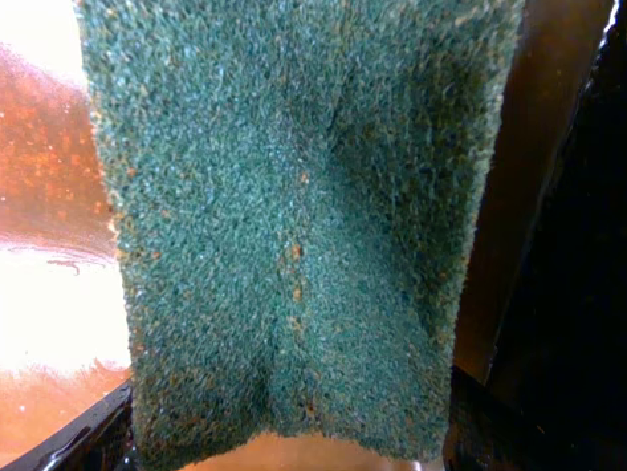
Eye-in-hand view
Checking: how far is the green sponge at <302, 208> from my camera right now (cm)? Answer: 7.6 cm.
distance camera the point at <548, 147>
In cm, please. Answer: 8.6 cm.
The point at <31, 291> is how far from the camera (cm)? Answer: 8.7 cm.
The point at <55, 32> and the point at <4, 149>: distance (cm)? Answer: 2.3 cm.
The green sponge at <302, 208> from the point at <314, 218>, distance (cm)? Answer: 0.3 cm.
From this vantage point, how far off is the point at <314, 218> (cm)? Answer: 7.6 cm.
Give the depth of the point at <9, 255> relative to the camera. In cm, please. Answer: 8.4 cm.
